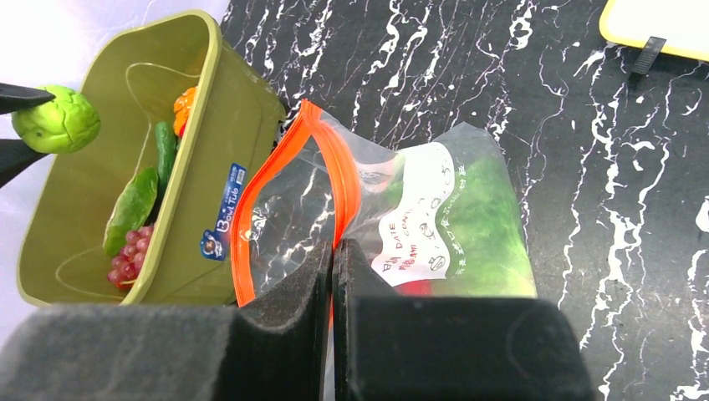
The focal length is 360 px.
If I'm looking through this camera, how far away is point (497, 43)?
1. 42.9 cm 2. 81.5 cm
1
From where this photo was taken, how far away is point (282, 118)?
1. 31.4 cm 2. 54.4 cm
2
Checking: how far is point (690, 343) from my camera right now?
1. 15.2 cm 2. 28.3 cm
2
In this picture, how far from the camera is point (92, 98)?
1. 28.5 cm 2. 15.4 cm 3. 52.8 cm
3
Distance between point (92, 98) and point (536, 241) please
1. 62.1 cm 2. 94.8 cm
1
